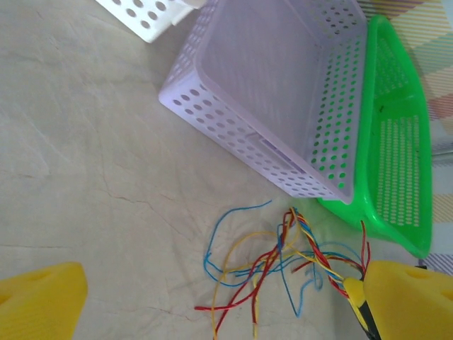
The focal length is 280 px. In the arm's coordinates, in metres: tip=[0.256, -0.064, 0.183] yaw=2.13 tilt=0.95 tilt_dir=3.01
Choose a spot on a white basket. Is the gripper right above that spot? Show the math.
White basket: at (148, 18)
Where the gripper would land: (80, 253)
Offset right in the image ≈ 0.023 m
Offset up in the image ≈ 0.198 m
Image right, in the arm's axes = (cos(yaw), sin(yaw)) = (cos(2.13), sin(2.13)) = (-0.531, 0.848)
Image up, in the arm's axes = (-sin(yaw), cos(yaw)) = (-0.848, -0.531)
Move = offset right * image right + offset up * image up = 0.023 * (-0.531, 0.848) + 0.198 * (-0.848, -0.531) = (-0.180, -0.086) m
Goal = tip + move = (0.256, -0.064) + (-0.180, -0.086) = (0.076, -0.150) m
Length of the move = sqrt((-0.180)^2 + (-0.086)^2) = 0.199 m
Lined up (within 0.02 m)? 0.199 >= 0.02, so no
